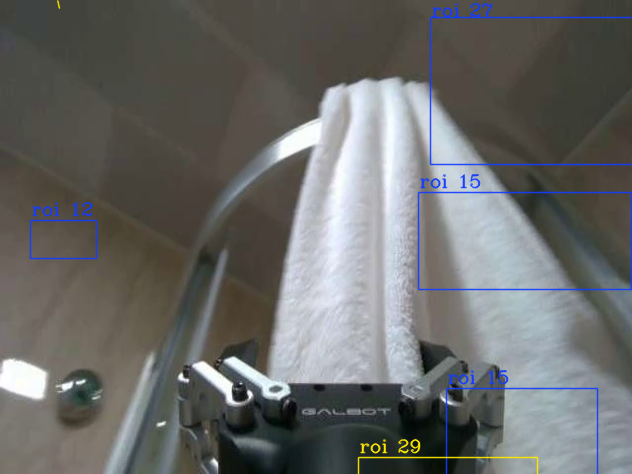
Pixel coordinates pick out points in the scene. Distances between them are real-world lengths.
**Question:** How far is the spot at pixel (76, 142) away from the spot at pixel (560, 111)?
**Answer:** Approximately 1.409 m.

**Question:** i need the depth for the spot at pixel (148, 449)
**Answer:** Approximately 0.412 m.

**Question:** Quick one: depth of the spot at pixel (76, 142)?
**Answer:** Approximately 0.947 m.

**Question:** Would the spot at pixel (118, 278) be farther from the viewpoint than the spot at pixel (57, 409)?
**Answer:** Yep.

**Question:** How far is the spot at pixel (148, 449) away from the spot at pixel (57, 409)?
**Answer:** Approximately 0.496 m.

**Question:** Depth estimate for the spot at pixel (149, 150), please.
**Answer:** Approximately 0.960 m.

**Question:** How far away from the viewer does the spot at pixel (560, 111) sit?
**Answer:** Approximately 0.909 m.

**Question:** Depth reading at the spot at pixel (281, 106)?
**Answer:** Approximately 0.899 m.

